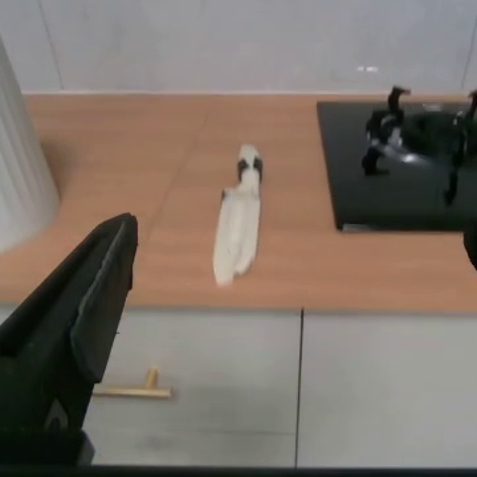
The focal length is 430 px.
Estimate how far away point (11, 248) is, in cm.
42.7
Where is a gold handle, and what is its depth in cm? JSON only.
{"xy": [138, 392], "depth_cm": 47.9}
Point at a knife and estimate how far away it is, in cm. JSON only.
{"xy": [237, 232], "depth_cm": 41.3}
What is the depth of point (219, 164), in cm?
54.7
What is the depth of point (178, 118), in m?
0.679
